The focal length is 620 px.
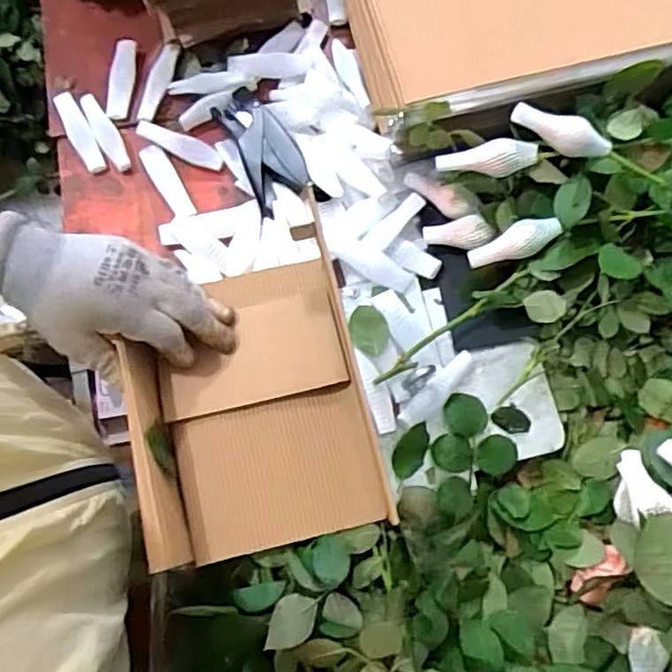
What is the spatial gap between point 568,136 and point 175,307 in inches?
13.78

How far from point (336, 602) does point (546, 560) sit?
20.6 centimetres

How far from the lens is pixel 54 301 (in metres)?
0.41

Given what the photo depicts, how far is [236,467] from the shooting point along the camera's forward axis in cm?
45.1

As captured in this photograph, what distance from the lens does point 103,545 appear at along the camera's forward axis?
16.06 inches

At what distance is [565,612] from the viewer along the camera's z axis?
520 millimetres

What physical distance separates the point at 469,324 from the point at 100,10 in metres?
0.55

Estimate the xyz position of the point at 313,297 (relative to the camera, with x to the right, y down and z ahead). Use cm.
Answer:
(-1.8, -3.0, 48.4)

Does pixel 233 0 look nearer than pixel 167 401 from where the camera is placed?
No

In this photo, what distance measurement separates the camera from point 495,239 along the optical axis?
1.864ft

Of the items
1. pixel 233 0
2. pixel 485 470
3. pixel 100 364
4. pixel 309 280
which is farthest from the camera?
pixel 233 0

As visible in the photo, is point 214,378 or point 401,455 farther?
point 401,455

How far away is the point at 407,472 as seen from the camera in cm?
54.5

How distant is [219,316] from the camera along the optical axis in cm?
46.6

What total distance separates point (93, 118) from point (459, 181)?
39.5cm

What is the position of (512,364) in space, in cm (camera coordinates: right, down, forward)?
(16.5, 2.7, 57.6)

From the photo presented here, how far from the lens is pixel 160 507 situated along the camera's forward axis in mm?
411

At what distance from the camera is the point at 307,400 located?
1.518ft

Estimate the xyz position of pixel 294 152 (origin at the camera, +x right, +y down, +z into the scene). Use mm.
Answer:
(-42, -185, 622)

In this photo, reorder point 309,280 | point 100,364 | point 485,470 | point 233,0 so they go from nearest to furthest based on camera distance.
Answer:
point 100,364
point 309,280
point 485,470
point 233,0

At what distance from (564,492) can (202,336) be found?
1.128 feet

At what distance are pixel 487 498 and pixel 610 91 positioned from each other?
38.2 centimetres

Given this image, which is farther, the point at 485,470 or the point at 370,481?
the point at 485,470
